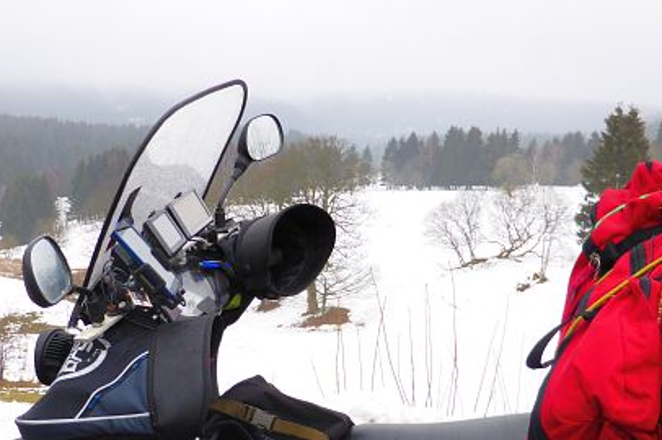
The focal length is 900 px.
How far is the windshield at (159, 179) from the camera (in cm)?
158.3
